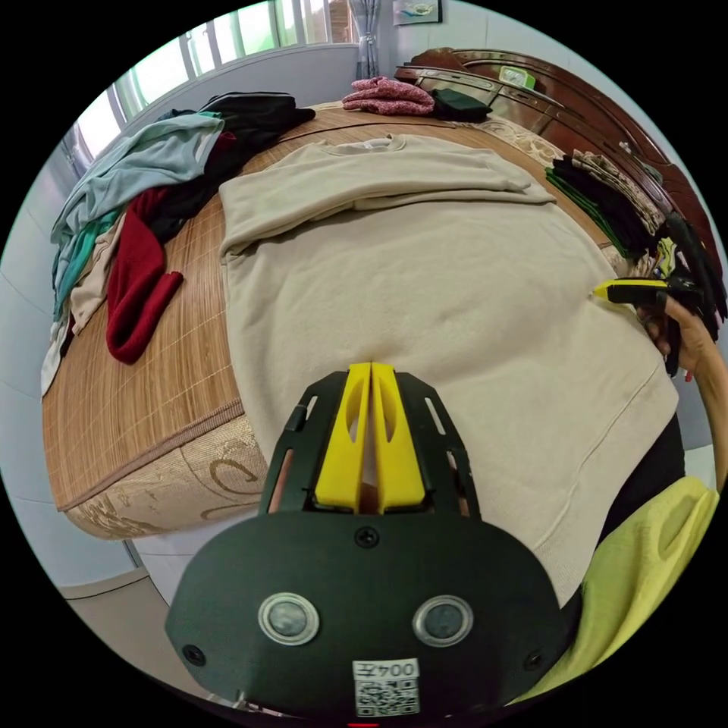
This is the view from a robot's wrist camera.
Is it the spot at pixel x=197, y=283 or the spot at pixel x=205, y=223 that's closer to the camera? The spot at pixel x=197, y=283, by the look of it.
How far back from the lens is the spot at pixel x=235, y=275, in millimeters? The depth is 194 mm.
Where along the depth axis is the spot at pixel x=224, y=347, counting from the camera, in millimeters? Roughly 177 mm.
